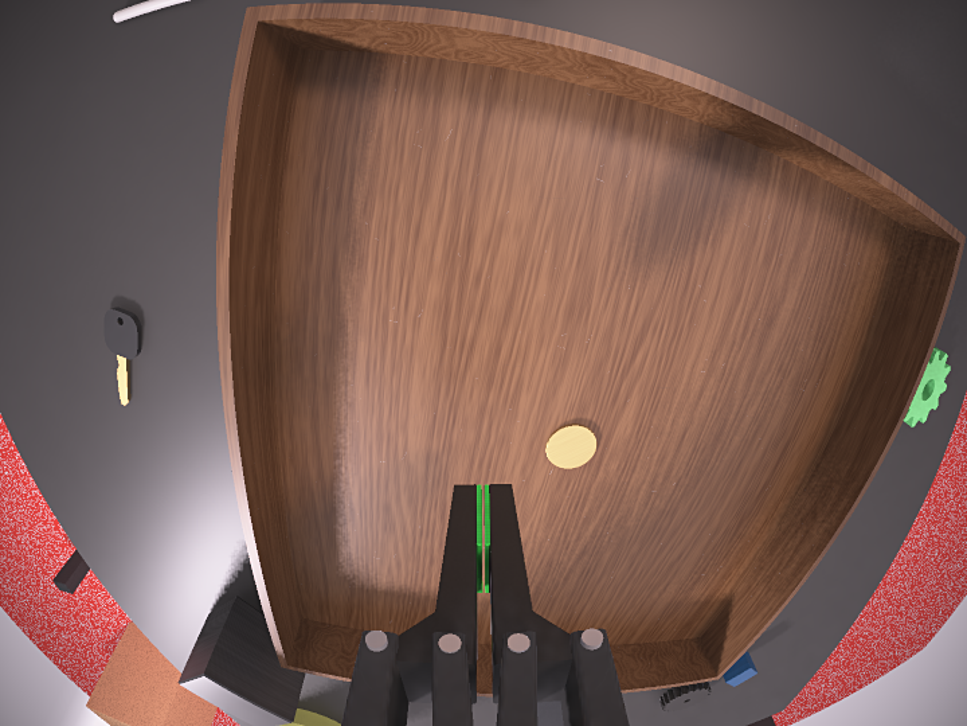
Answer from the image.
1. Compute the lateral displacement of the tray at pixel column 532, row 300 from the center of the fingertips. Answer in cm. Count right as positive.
1.8
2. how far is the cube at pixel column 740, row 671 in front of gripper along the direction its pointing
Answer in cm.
4.4
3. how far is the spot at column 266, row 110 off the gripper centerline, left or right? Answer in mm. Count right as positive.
-68
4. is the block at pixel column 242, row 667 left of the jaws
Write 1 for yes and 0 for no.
1
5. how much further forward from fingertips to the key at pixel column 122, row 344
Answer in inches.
1.8
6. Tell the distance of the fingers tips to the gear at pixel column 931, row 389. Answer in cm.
27.8
